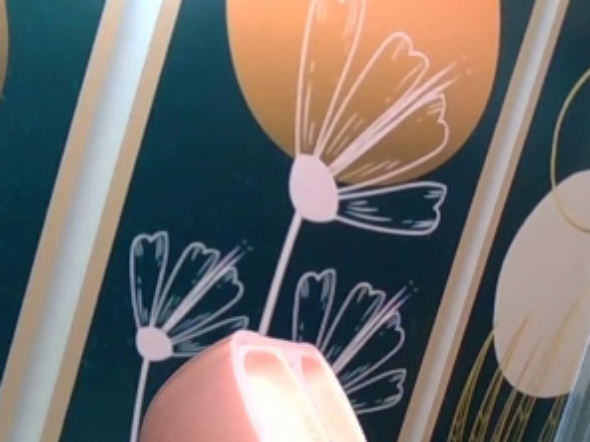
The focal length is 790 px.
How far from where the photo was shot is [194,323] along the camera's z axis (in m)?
0.558

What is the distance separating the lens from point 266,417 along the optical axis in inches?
3.09

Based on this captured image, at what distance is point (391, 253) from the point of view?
0.651 m

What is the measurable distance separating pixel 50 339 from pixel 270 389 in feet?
1.478

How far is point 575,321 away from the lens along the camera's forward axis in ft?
2.698

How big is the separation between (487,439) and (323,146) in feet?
1.223

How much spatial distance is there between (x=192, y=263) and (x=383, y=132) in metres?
0.185

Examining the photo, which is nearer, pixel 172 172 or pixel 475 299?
pixel 172 172

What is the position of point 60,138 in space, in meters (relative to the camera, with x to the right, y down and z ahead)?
(-0.133, -0.046, 0.489)

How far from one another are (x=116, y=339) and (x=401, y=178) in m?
0.257

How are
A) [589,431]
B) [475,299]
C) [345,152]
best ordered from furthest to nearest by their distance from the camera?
[589,431], [475,299], [345,152]

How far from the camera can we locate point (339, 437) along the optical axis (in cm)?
8.5

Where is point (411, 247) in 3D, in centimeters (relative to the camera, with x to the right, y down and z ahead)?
(9.9, 2.3, 66.2)

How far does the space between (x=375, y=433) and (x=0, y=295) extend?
34.0cm

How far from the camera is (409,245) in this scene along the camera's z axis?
0.660 metres

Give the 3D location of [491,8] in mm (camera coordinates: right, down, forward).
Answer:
(165, -178, 664)

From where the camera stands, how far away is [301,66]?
57.1cm

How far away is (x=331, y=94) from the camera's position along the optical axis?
589 millimetres

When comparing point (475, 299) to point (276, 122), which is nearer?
point (276, 122)

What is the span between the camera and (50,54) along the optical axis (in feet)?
1.567

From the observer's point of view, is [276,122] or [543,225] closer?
[276,122]

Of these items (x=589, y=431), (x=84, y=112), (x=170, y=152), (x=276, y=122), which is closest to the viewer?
(x=84, y=112)

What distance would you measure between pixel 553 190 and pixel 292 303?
0.311 m
